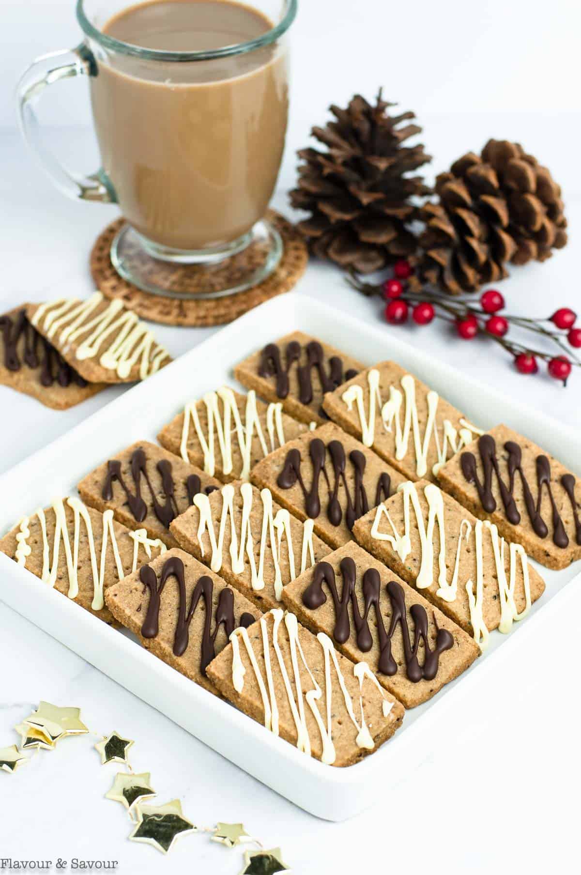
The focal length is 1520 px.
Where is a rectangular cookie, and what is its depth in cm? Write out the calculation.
Location: (381, 624)
Edges: (305, 571), (456, 676)
Apparent span = √((456 - 305)² + (676 - 571)²) = 184 px
Real span ≈ 6.8 cm
Depth = focal length × real span / apparent span = 1520 × 6.8 / 184 = 56.2 cm
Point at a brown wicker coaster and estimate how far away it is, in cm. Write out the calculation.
Location: (202, 306)
Edges: (100, 290), (304, 271)
Apparent span = √((304 - 100)² + (290 - 271)²) = 205 px
Real span ≈ 9.6 cm
Depth = focal length × real span / apparent span = 1520 × 9.6 / 205 = 71.2 cm
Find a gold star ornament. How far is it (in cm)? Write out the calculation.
Location: (161, 825)
Edges: (130, 834), (188, 820)
Apparent span = √((188 - 130)² + (834 - 820)²) = 60 px
Real span ≈ 2.1 cm
Depth = focal length × real span / apparent span = 1520 × 2.1 / 60 = 53.2 cm
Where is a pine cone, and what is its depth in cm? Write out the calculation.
Location: (360, 187)
Edges: (354, 268), (380, 91)
Apparent span = √((380 - 354)² + (268 - 91)²) = 179 px
Real span ≈ 8.5 cm
Depth = focal length × real span / apparent span = 1520 × 8.5 / 179 = 72.2 cm
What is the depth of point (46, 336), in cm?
66.8
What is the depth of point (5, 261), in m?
0.741
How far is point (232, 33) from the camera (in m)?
0.655
